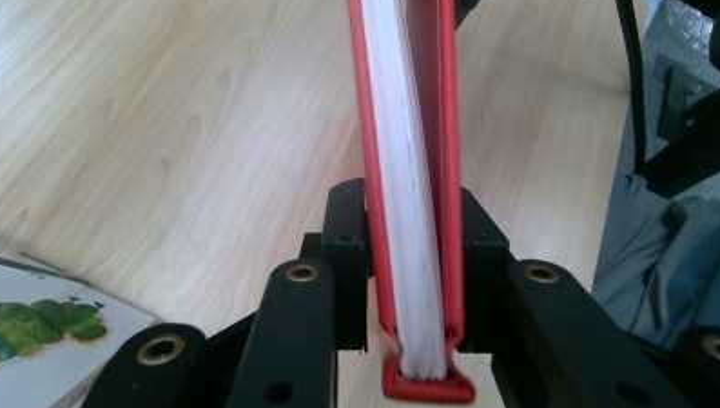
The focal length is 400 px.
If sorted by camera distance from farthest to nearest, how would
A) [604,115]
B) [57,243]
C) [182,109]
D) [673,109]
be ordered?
[673,109] → [604,115] → [182,109] → [57,243]

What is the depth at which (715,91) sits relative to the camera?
4.401 feet

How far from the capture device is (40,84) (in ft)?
0.968

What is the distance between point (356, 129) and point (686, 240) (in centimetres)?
31.1

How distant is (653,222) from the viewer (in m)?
0.383

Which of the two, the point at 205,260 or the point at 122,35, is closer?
the point at 205,260

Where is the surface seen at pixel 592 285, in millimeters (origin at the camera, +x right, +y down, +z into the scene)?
(208, 73, 352)

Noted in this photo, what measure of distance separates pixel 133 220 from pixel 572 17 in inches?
18.28

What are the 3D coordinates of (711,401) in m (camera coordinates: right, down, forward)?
(0.051, 0.029, 0.057)

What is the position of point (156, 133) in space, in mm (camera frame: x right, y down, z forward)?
(-156, -54, 300)

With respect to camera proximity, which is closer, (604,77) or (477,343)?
(477,343)

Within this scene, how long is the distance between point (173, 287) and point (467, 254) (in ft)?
0.802

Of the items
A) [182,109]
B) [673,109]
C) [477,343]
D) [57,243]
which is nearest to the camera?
[477,343]

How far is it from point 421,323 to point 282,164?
9.88 inches

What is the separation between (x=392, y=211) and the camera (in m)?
0.078

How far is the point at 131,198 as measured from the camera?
282 mm

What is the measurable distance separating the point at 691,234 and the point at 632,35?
196 mm

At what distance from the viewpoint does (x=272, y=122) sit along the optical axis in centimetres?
32.1

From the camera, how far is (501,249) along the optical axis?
82mm

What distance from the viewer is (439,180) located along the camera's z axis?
0.079 m

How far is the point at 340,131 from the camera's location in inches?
12.97

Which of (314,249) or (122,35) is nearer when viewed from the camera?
(314,249)

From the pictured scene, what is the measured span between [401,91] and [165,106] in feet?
0.939
